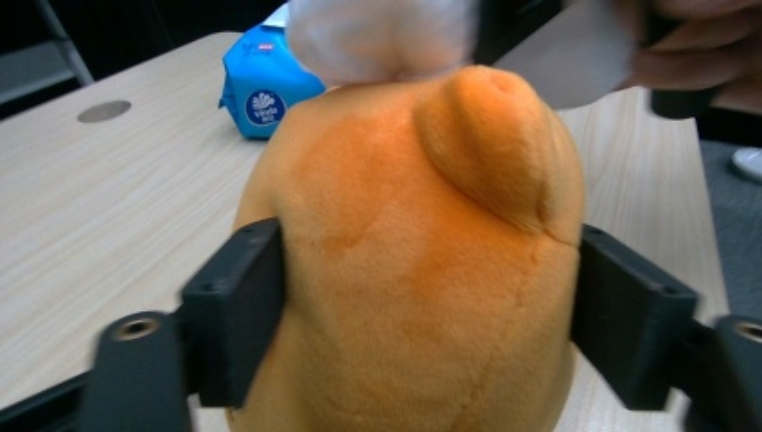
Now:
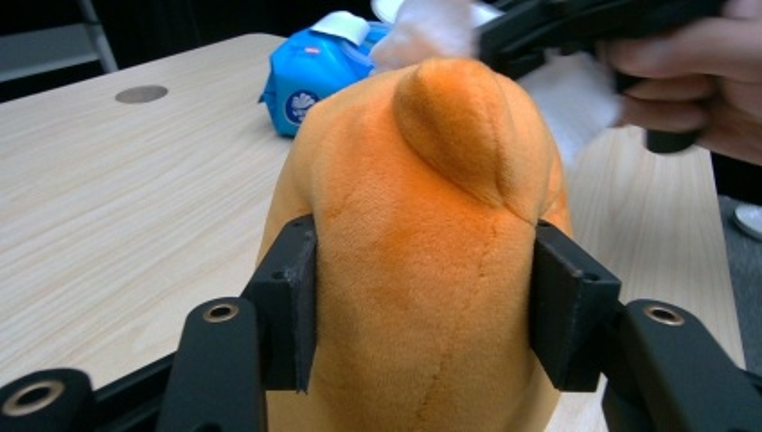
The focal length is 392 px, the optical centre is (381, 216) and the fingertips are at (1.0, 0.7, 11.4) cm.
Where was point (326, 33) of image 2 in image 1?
[277, 26]
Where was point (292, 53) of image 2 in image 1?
[245, 52]
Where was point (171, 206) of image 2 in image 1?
[138, 226]
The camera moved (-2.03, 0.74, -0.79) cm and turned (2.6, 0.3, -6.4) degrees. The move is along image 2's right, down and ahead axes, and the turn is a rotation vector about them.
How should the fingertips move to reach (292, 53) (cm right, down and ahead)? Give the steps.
Match in image 1: (245, 52)
Lens distortion: small
Corrected for the turn = (245, 52) rotated by (-2.6, -0.3, 6.4) degrees = (263, 58)
Shift in x = 263 − 292 = -29 px
Pixels from centre = 263 − 381 = -118 px
Depth = (focal length × move right − pixels from centre × move ahead) ÷ shift = (392 × (-2.03) − (-118) × (-0.79)) ÷ (-29) = (-795.76 − 93.22) ÷ (-29) = -888.98 ÷ (-29) = 30.7 cm
Right of the camera = (x − centre x) × depth ÷ focal length = (292 − 381) × 30.7 ÷ 392 = -7.0 cm
Down from the camera = (y − centre y) × depth ÷ focal length = (53 − 216) × 30.7 ÷ 392 = -12.8 cm
From the fingertips = (right, down, depth) − fingertips = (-7.0, -12.8, 30.7) − (1.0, 0.7, 11.4) = (-8.0, -13.5, 19.3) cm
Is that point where the fingertips would close? no
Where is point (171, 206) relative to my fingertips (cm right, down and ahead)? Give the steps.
Match in image 1: (138, 226)
Lens distortion: small
Corrected for the turn = (138, 226) rotated by (-2.6, -0.3, 6.4) degrees = (134, 216)
Shift in x = 134 − 171 = -37 px
Pixels from centre = 134 − 381 = -247 px
Depth = (focal length × move right − pixels from centre × move ahead) ÷ shift = (392 × (-2.03) − (-247) × (-0.79)) ÷ (-37) = (-795.76 − 195.13) ÷ (-37) = -990.89 ÷ (-37) = 26.8 cm
Right of the camera = (x − centre x) × depth ÷ focal length = (171 − 381) × 26.8 ÷ 392 = -14.4 cm
Down from the camera = (y − centre y) × depth ÷ focal length = (206 − 216) × 26.8 ÷ 392 = -0.7 cm
From the fingertips = (right, down, depth) − fingertips = (-14.4, -0.7, 26.8) − (1.0, 0.7, 11.4) = (-15.4, -1.4, 15.4) cm
Is that point where the fingertips would close? no
